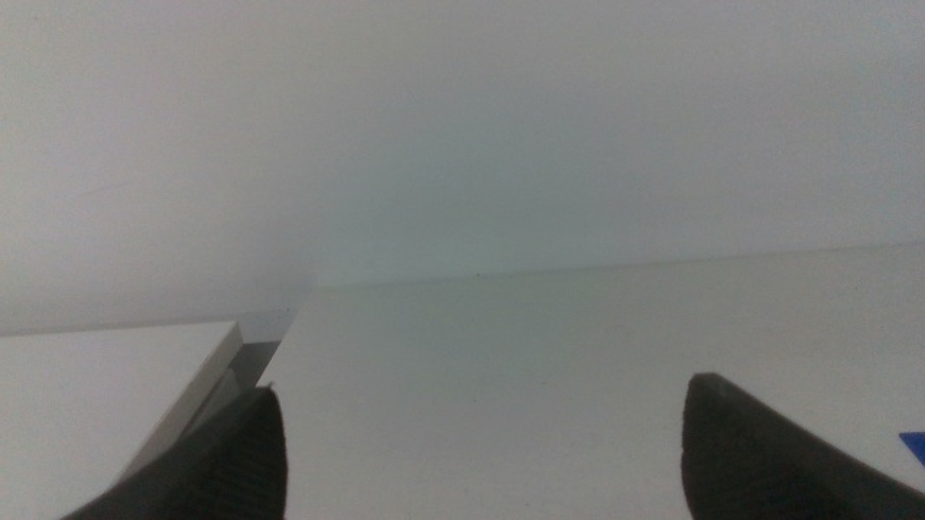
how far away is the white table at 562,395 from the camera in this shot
Close to 46.4 cm.

